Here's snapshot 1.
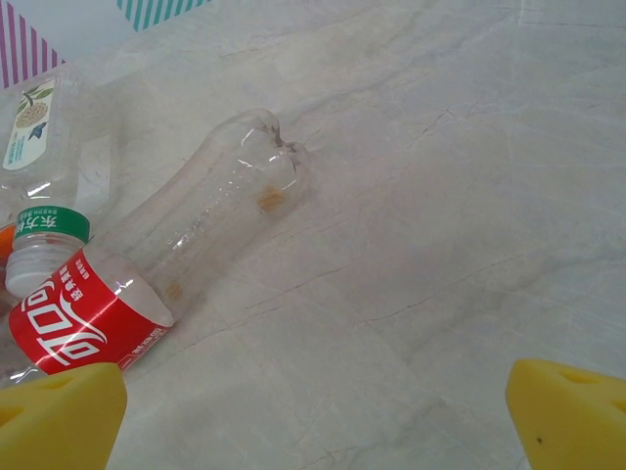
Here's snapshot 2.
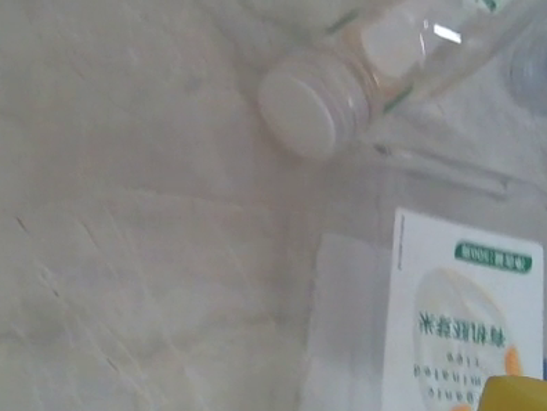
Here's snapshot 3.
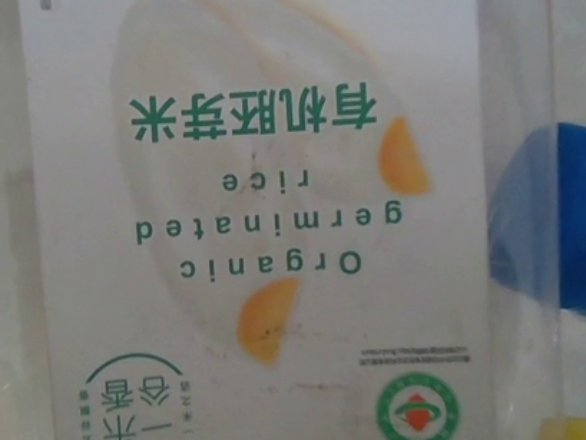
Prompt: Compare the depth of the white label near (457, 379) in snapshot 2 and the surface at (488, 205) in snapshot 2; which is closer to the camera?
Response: The nearer one is the white label near (457, 379) in snapshot 2.

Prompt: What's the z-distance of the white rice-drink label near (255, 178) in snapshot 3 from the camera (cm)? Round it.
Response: 8cm from the camera.

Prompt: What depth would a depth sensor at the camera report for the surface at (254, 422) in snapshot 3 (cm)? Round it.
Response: I'd say 8cm.

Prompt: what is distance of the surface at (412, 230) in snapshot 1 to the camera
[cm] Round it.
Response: Close to 21cm.

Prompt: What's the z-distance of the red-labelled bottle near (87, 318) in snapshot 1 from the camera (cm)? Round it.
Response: 17cm from the camera.

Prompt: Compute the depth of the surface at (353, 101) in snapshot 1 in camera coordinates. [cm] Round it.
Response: Depth: 26cm.

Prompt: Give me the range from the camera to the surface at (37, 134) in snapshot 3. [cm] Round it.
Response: I'd say 7cm.

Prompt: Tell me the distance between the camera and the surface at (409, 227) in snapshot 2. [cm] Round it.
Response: Its depth is about 19cm.

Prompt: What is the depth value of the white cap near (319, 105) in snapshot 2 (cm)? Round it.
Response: 19cm from the camera.

